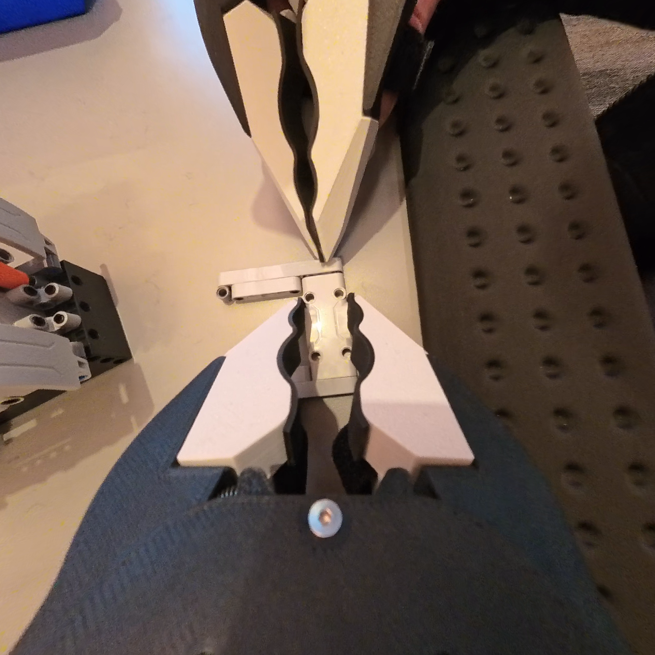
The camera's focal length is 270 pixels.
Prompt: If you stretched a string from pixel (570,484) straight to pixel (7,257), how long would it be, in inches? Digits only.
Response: 10

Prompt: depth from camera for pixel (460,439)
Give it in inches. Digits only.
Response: 3

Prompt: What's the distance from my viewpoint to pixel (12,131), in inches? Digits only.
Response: 8

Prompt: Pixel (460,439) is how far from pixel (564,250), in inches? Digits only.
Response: 5

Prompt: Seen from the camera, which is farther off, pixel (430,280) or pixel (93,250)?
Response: pixel (93,250)

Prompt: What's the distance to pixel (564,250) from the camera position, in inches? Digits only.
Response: 5

